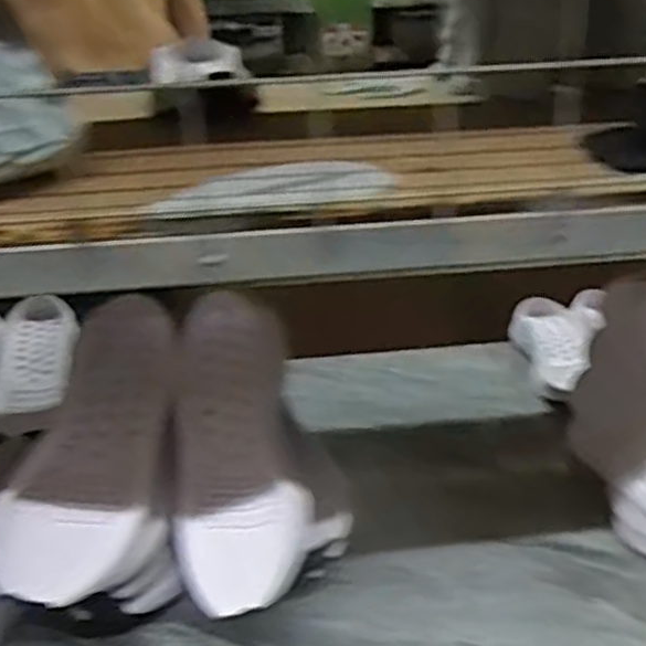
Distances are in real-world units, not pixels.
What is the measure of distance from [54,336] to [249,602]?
2.115ft

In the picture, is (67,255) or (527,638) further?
(527,638)

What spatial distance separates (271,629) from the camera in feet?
2.318

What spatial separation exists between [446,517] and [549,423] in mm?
183

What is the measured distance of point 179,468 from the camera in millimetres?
708

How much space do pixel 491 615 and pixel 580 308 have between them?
25.30 inches

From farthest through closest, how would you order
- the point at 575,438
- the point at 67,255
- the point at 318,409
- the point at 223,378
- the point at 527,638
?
the point at 318,409, the point at 575,438, the point at 223,378, the point at 527,638, the point at 67,255

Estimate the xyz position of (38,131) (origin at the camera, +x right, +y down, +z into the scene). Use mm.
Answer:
(-185, -124, 524)

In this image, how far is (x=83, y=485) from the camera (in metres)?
0.680

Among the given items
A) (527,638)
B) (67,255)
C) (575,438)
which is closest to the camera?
(67,255)

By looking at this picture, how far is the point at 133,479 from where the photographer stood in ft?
2.284

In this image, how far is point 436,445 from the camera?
1.049 m

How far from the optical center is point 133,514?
0.675 m

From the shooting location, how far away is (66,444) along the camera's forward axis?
682 millimetres

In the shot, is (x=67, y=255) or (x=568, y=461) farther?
(x=568, y=461)

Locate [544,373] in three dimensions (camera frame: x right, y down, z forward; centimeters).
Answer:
(30.1, 6.9, 110.0)

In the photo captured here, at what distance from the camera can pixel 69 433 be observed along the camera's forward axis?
685mm

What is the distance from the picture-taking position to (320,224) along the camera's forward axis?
0.454 metres

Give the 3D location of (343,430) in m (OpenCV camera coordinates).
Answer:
(0.027, 0.138, 1.042)

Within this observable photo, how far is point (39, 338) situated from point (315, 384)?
15.58 inches

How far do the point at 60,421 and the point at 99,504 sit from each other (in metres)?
0.078

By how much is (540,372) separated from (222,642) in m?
0.595

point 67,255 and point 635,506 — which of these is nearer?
point 67,255
